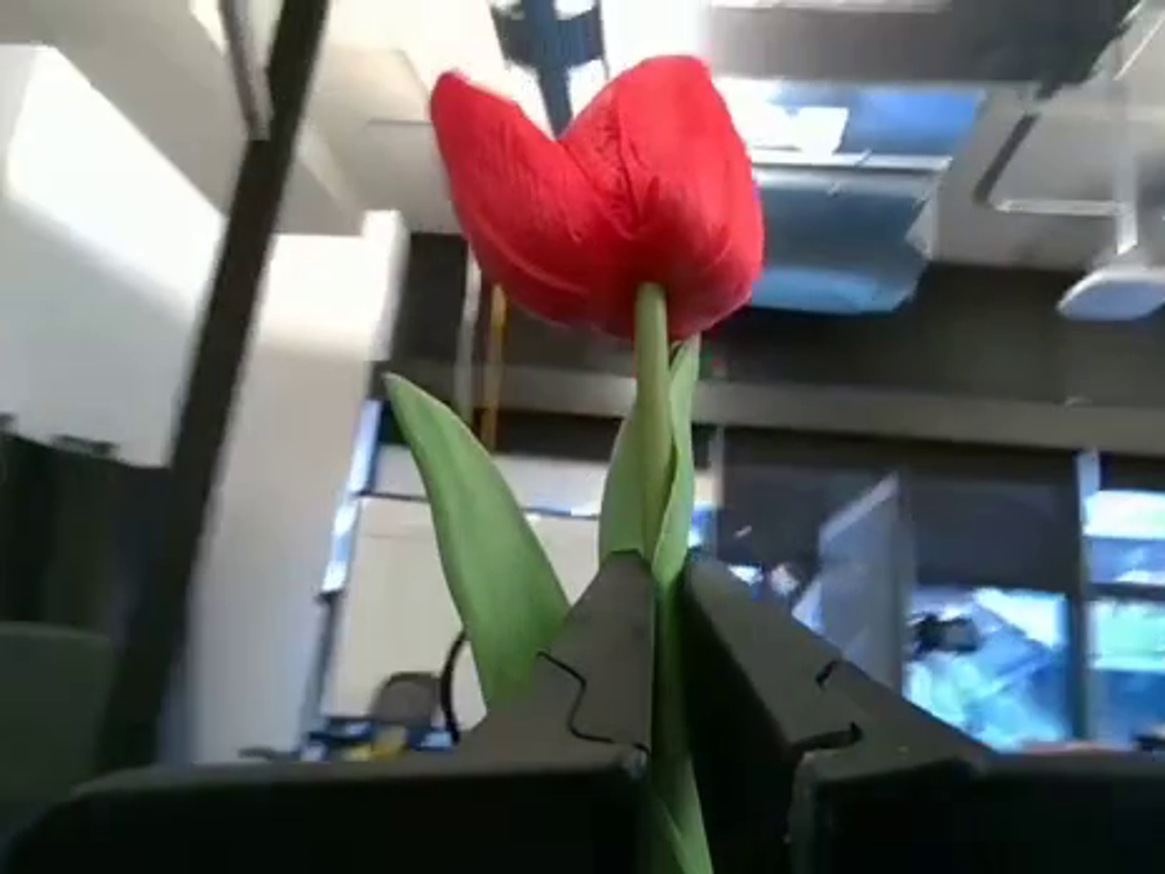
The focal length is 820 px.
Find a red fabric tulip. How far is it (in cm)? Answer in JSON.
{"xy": [605, 211], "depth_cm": 11.8}
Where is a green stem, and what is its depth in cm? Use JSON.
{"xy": [655, 442], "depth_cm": 11.2}
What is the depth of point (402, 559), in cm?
328.4
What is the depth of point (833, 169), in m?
2.808
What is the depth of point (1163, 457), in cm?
341.5
